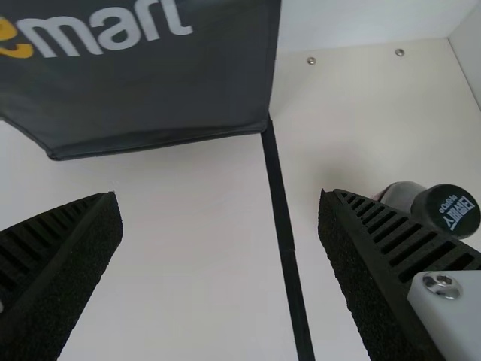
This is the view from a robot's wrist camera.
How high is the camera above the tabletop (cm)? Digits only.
36.1
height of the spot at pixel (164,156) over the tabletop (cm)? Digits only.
0.0
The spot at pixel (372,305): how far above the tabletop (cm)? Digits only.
28.3
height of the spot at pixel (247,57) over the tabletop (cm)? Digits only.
14.4
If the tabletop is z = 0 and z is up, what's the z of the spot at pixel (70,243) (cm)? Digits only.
27.6
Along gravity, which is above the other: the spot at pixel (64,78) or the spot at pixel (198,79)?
spot at pixel (64,78)
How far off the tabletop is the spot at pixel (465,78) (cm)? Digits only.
0.0
